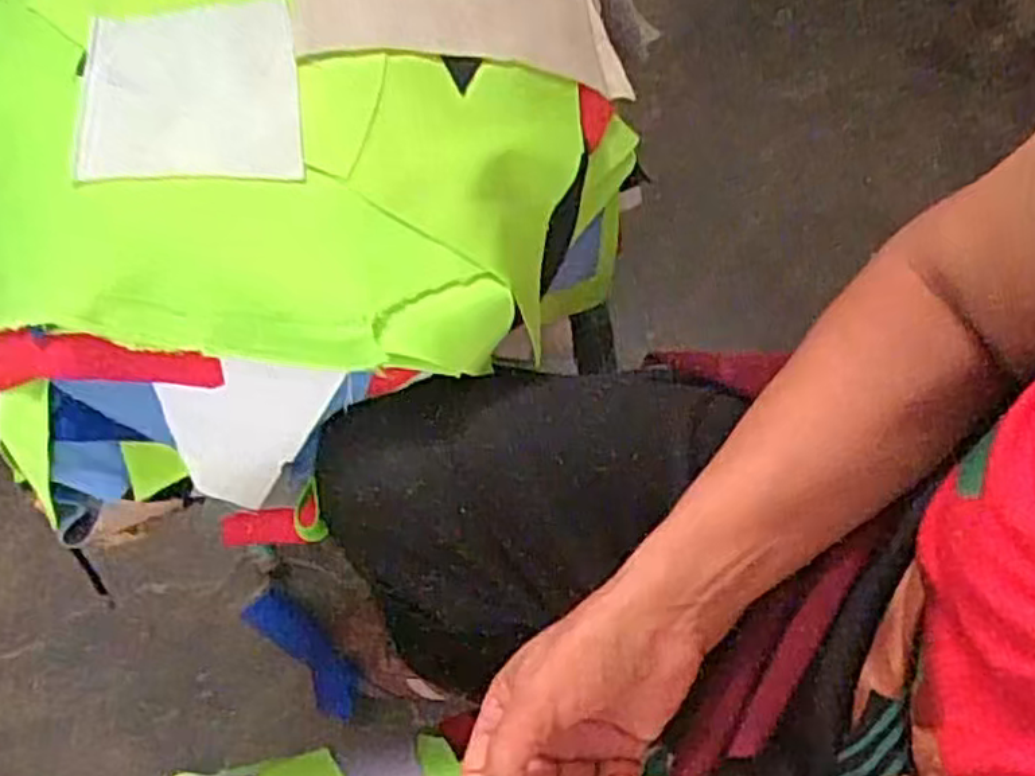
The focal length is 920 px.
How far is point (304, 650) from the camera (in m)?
0.87
